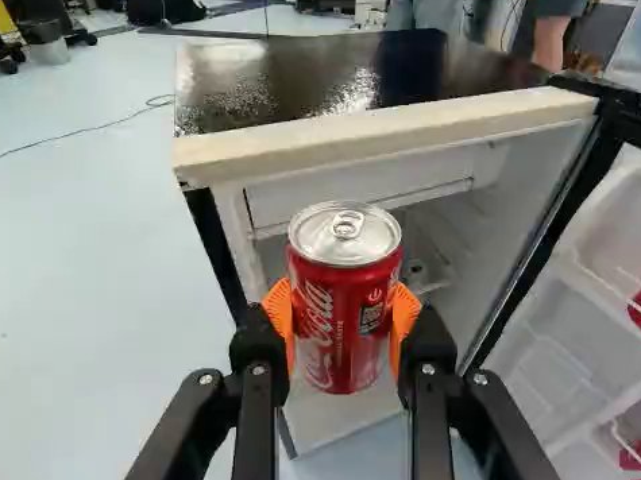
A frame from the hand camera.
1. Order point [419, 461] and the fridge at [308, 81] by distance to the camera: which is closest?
point [419, 461]
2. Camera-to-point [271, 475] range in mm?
93
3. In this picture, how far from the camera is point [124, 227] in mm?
1439
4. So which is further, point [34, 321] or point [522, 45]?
point [522, 45]
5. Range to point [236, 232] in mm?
340
